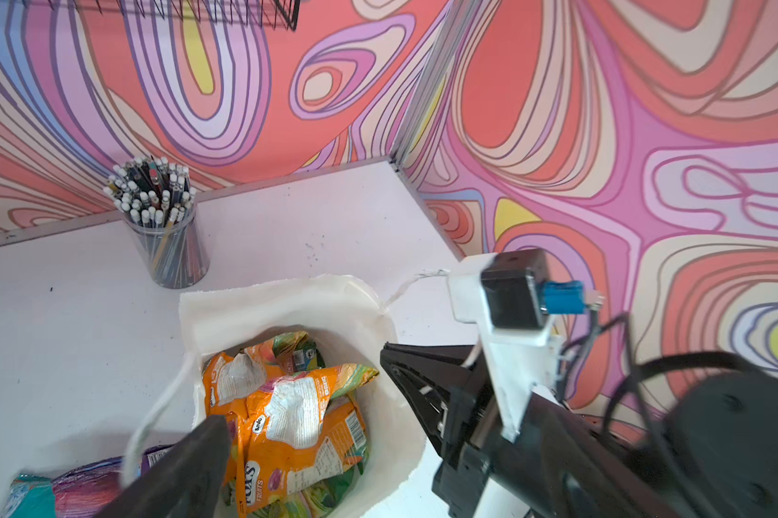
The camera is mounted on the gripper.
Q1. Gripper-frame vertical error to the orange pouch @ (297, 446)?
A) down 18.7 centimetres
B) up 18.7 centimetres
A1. A

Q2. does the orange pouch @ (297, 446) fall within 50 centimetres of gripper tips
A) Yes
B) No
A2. A

